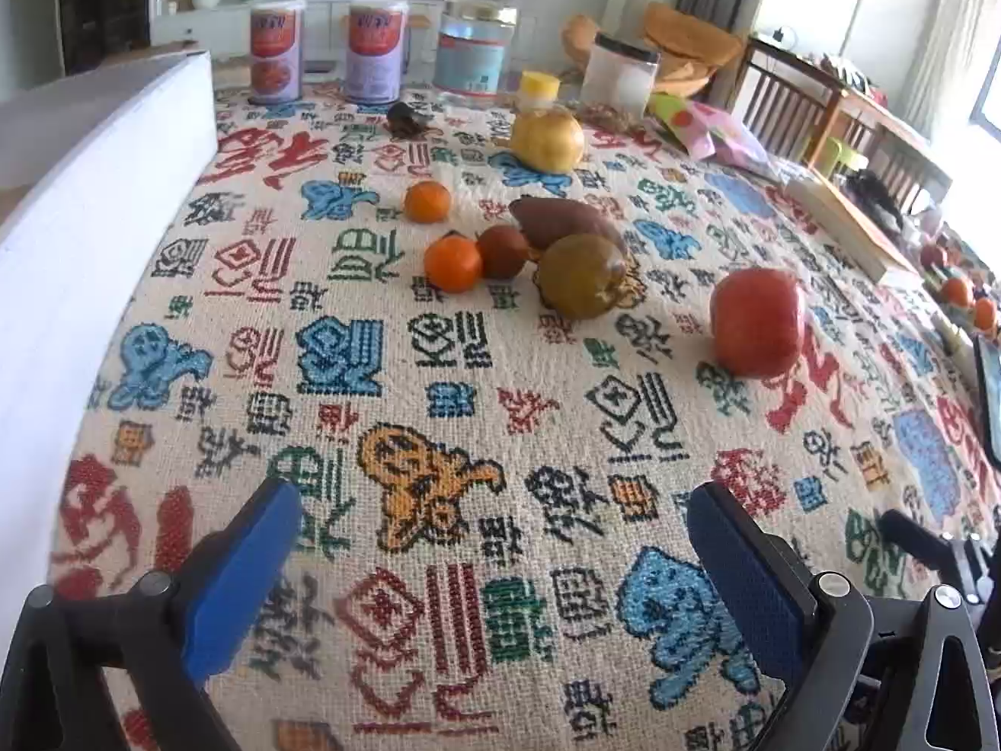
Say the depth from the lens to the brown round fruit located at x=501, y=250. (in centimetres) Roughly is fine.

approximately 27 centimetres

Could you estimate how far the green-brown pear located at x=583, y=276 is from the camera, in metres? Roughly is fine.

approximately 0.24 metres

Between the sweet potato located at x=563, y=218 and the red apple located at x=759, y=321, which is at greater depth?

the sweet potato

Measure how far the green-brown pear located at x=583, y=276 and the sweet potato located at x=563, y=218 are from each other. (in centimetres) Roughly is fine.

approximately 6 centimetres

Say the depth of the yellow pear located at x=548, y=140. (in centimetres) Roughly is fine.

approximately 37 centimetres

